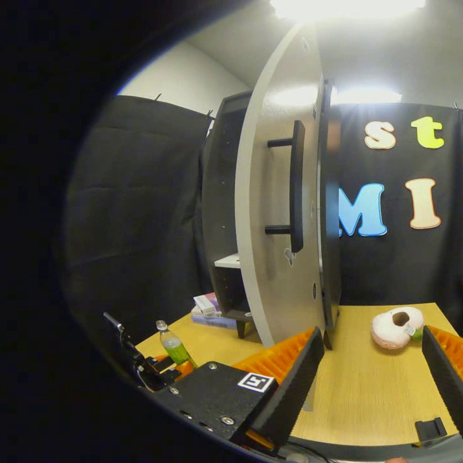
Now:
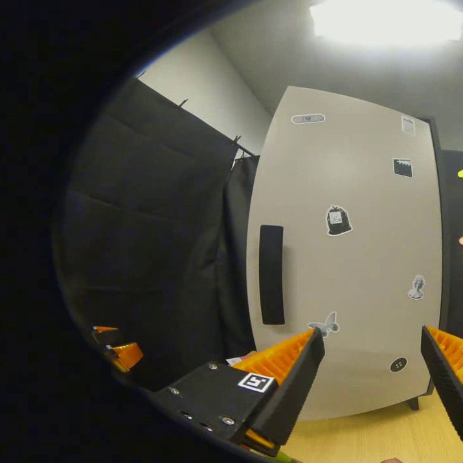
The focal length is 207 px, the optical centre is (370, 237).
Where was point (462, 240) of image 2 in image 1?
[408, 184]
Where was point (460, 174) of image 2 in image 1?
[413, 124]
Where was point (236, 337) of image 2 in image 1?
[210, 278]
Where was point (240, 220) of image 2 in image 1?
[211, 179]
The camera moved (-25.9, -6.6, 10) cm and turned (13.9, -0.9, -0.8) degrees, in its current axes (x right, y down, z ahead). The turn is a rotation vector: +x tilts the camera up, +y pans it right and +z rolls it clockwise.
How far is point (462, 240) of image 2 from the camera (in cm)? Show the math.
Match in image 1: (408, 184)
Lens distortion: too large to triangulate
Depth ≈ 99.5 cm
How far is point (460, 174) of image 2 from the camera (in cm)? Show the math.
Match in image 1: (413, 124)
Lens distortion: too large to triangulate
Depth ≈ 112.0 cm
